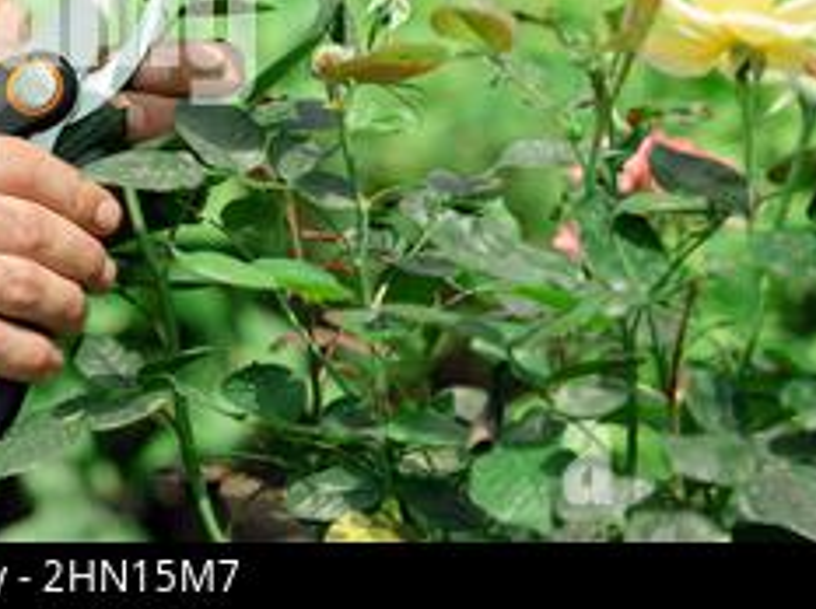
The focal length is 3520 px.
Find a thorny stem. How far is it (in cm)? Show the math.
Position in the image: (176, 393)
Edge pixels: (131, 190), (211, 540)
Span in pixels = √((211 − 131)² + (540 − 190)²) = 359 px
Real span ≈ 13.7 cm
Distance = focal length × real span / span in pixels = 3520 × 13.7 / 359 = 134.3 cm
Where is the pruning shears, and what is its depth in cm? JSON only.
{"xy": [54, 124], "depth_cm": 133.4}
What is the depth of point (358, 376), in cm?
133.2
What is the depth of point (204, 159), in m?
1.282
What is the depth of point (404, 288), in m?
1.294
